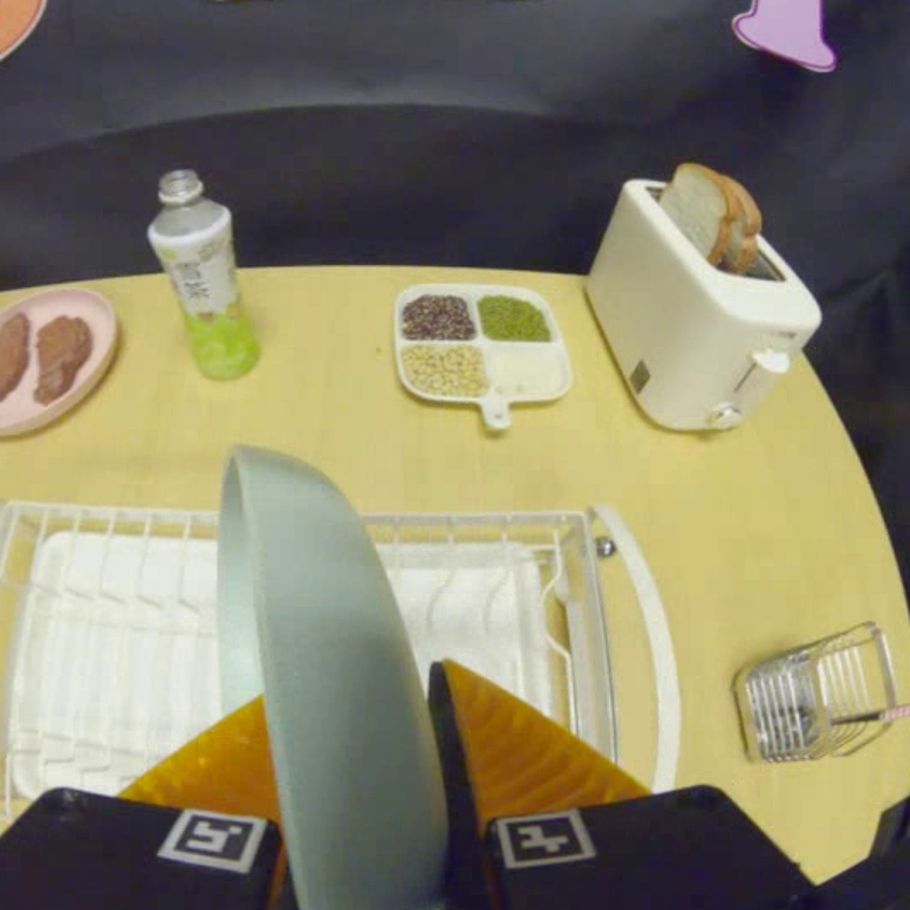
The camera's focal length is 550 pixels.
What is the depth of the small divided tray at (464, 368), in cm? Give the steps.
True span ≈ 17.2 cm
Edges: (395, 357), (567, 357)
Apparent span = 567 − 395 = 172 px
Distance = focal length × true span ÷ apparent span = 550 × 17.2 ÷ 172 = 55.0 cm
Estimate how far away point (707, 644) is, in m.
0.355
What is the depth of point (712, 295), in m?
0.353
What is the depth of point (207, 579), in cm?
37.6
